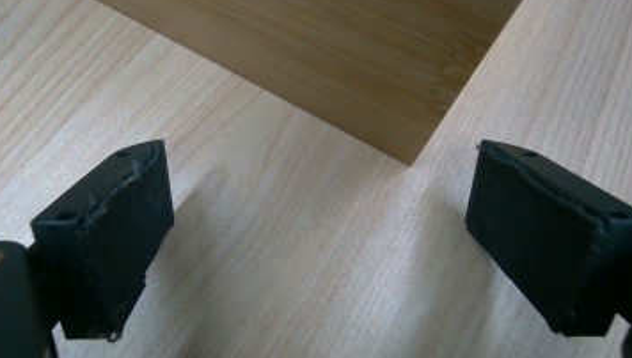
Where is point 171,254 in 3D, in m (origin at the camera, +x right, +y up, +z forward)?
(-0.036, -0.019, 0.095)

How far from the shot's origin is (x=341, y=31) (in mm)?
80

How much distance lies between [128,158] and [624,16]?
0.547 ft

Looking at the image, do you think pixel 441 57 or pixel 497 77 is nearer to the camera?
pixel 441 57

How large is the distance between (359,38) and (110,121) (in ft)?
0.249

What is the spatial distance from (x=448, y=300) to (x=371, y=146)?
0.045 meters

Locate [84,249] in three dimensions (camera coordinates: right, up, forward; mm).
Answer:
(-37, -11, 59)

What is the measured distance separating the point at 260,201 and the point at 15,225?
0.209ft

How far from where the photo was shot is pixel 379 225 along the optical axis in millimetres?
101

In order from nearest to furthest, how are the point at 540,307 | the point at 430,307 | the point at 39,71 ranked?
the point at 540,307
the point at 430,307
the point at 39,71

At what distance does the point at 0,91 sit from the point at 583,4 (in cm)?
19.6

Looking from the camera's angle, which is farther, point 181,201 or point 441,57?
point 181,201

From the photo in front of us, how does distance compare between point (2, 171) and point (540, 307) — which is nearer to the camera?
point (540, 307)

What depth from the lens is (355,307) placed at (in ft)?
0.305

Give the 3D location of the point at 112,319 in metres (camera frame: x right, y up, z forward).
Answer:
(-0.035, -0.024, 0.065)

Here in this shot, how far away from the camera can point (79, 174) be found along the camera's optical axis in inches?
4.00

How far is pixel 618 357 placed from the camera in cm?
9.1

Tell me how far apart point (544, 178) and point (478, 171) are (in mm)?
18

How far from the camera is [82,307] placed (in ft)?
0.204

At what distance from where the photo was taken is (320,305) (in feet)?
0.304

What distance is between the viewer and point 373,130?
4.05 inches

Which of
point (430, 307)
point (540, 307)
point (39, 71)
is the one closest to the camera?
point (540, 307)

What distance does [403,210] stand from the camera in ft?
0.341
